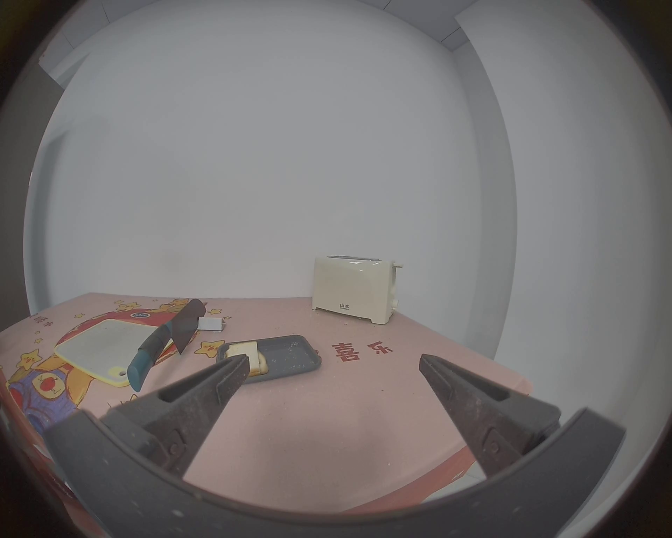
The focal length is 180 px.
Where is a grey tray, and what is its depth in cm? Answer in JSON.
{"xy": [290, 356], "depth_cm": 28.7}
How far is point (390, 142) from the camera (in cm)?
70.6
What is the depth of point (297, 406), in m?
0.185
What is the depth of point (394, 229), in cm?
75.6
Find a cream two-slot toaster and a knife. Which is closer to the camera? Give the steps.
Cream two-slot toaster: at (353, 286), depth: about 46.6 cm
Knife: at (183, 325), depth: about 26.5 cm
Depths: 26.5 < 46.6
Closer: knife
